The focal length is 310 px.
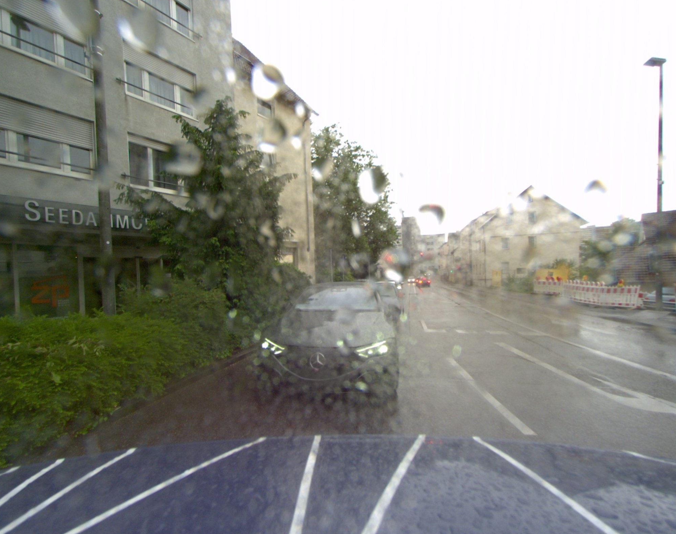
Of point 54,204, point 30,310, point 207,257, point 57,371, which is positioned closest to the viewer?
point 57,371

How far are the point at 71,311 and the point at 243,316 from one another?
22.8 ft

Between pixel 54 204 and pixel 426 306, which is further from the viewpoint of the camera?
pixel 426 306

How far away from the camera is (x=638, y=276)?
26.8 m

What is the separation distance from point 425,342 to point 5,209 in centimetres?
1020

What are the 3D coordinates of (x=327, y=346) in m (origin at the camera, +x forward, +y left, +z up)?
(3.79, 0.13, -1.00)

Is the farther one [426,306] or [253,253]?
[426,306]

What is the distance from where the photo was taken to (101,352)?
3.46 m

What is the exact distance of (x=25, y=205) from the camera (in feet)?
21.9

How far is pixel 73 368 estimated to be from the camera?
2.91 m

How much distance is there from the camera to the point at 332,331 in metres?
4.19

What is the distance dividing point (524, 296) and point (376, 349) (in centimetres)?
2364

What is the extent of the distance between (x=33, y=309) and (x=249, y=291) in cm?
737

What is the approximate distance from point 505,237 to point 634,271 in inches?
496

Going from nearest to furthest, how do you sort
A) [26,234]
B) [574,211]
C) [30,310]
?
[26,234] < [30,310] < [574,211]

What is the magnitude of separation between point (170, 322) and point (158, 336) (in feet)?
2.09

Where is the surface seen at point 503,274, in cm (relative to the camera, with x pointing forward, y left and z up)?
(3813, -1953, -92)

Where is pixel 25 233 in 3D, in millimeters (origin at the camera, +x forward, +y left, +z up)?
(6702, 7208, 768)

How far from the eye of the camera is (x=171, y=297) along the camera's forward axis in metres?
5.13

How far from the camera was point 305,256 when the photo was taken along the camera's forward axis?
59.0 ft

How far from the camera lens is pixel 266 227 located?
7.37m

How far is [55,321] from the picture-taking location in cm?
897

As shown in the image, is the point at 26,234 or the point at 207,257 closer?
the point at 207,257
